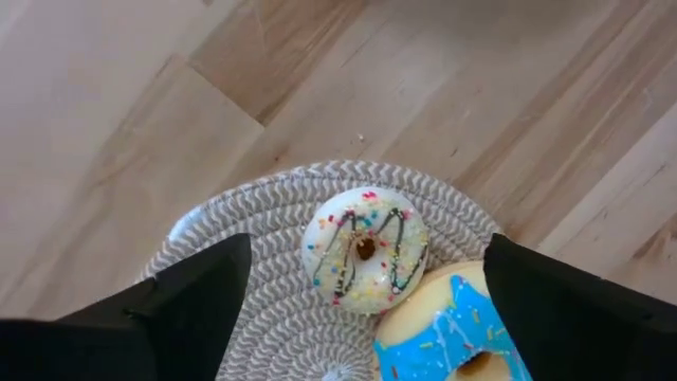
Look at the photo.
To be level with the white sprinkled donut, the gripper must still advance 0.014 m.
